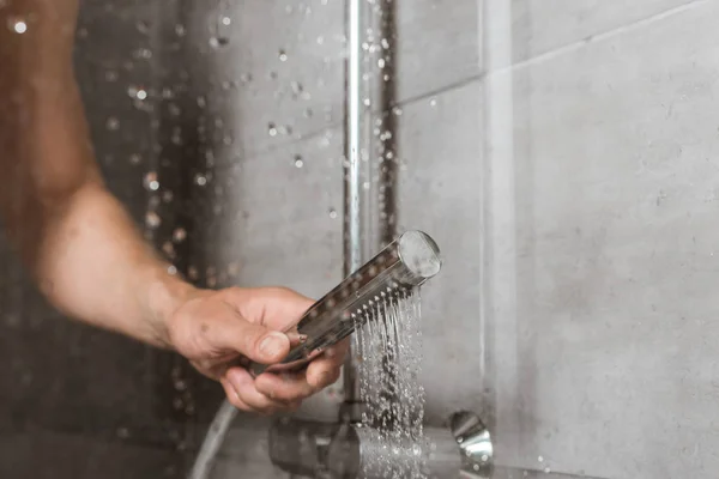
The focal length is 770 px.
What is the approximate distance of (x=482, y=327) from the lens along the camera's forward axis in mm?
694

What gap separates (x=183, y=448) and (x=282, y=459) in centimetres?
8

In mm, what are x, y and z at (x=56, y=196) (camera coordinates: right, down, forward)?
(-227, -32, 578)

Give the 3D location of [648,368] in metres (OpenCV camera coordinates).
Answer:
(0.21, 0.09, 0.57)

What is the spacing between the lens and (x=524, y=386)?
2.18 feet

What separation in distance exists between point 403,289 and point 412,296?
2.7 inches

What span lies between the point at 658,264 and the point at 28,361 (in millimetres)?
464

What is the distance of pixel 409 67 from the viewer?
733mm

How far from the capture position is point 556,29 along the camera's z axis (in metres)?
0.65

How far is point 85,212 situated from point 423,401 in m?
0.32

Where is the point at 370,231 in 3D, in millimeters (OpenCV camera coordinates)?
(11, -7, 718)

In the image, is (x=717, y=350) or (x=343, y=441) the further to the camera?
(x=343, y=441)

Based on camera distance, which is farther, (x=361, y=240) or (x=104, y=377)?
(x=361, y=240)

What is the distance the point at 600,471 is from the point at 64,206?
1.50 ft

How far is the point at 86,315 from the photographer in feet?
1.92

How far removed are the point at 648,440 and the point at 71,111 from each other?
50 centimetres

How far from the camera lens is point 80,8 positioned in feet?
1.96

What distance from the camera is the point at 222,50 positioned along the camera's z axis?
2.20ft

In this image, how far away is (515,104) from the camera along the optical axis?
0.69 m

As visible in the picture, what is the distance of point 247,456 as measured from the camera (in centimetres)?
63
